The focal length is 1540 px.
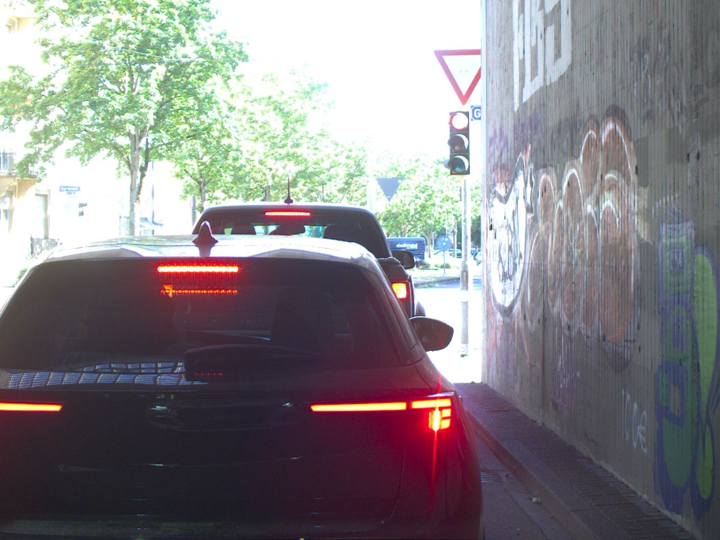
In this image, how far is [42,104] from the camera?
55448 millimetres

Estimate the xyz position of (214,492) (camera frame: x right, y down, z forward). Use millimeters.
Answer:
(-413, 629, 4381)

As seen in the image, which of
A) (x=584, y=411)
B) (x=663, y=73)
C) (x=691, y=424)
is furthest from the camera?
(x=584, y=411)

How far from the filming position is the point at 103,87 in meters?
59.8

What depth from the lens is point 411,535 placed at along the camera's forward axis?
4.32m

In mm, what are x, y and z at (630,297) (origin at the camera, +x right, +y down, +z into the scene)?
(1595, 160, 9101)

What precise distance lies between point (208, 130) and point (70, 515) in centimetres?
5712

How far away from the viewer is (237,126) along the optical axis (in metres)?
59.2

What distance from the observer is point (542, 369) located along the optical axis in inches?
500

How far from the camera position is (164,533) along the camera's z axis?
4325 millimetres

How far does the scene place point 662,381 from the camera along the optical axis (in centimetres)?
836

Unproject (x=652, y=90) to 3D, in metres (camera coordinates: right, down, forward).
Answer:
(1.63, -1.00, 8.60)

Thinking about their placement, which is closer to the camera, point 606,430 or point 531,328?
point 606,430

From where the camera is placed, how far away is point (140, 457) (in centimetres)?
426

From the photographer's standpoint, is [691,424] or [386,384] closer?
[386,384]

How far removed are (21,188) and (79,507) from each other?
59157 millimetres

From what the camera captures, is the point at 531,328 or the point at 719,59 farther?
the point at 531,328

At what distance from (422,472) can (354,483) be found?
22 cm

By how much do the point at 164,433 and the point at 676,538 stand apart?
4.00 metres

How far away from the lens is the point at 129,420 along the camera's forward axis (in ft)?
14.1

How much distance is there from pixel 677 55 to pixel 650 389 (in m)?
1.86

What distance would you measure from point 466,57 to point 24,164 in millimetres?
46671

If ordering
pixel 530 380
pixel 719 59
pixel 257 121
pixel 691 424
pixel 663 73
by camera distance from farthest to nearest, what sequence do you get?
1. pixel 257 121
2. pixel 530 380
3. pixel 663 73
4. pixel 691 424
5. pixel 719 59
